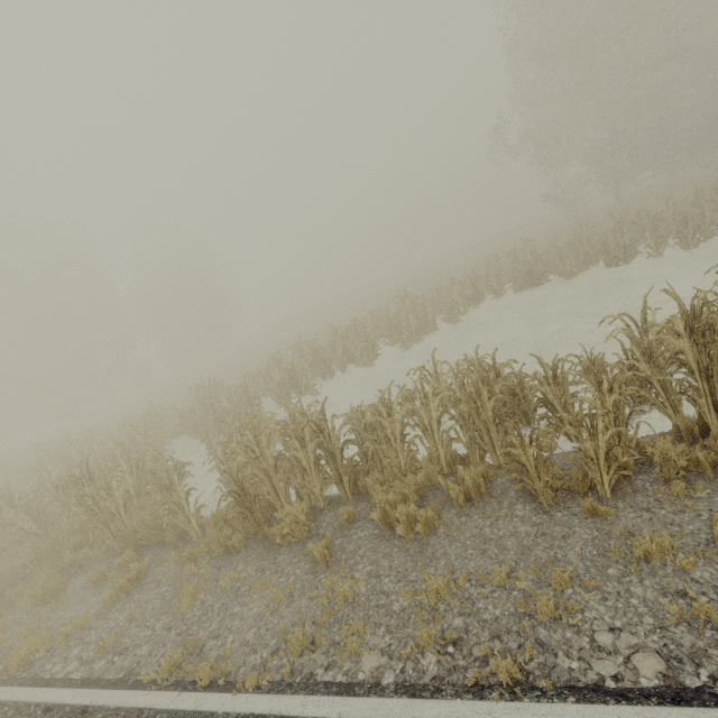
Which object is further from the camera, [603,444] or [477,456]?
[477,456]

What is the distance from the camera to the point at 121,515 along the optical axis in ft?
25.6

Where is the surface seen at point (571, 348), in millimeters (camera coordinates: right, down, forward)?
(6125, -307, 10344)

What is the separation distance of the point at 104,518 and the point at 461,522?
7.49m

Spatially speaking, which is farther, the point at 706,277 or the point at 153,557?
the point at 706,277

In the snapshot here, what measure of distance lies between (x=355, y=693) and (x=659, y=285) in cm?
1464

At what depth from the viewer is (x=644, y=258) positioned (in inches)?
587

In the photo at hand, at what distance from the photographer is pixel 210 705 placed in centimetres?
364

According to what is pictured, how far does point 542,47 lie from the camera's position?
2264cm

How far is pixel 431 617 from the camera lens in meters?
3.76

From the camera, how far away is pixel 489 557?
13.7ft

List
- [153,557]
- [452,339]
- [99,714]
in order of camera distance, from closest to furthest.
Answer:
[99,714] < [153,557] < [452,339]

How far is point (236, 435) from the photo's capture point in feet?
31.7

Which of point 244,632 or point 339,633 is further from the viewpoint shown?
point 244,632

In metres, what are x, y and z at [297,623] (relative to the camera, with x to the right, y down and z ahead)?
(-0.74, 3.19, 4.34)

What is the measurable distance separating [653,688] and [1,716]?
23.9ft

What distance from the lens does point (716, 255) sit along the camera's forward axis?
12.3 metres

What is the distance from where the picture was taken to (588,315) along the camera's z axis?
480 inches

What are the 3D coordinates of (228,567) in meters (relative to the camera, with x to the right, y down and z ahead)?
(-2.13, 3.40, 5.86)

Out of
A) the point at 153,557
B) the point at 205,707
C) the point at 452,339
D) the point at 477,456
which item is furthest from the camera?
the point at 452,339

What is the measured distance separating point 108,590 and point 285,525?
11.7 ft
